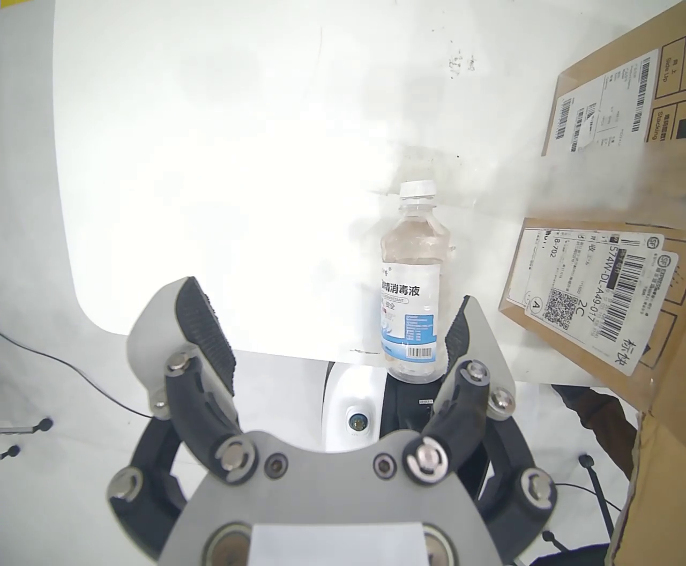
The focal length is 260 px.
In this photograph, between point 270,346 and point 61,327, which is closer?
point 270,346

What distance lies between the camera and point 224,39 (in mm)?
217

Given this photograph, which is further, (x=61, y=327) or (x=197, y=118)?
(x=61, y=327)

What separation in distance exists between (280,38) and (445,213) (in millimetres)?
221

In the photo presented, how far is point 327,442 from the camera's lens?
693mm

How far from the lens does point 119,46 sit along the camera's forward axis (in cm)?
22.0

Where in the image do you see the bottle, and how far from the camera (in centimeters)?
(409,300), 21.5 centimeters

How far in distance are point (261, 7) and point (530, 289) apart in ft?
1.162

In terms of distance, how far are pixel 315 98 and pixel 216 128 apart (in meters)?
0.100

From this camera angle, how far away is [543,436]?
1046mm

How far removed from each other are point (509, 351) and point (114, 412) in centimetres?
158.8

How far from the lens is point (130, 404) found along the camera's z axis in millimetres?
1117

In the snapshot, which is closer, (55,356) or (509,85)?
(509,85)

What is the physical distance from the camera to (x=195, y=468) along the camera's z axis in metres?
1.190

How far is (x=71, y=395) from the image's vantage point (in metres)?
1.127

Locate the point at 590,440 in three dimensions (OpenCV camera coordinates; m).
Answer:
(1.158, 0.697, 1.036)

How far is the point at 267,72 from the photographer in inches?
8.83

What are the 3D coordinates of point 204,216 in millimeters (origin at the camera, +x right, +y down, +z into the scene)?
(-135, -73, 265)
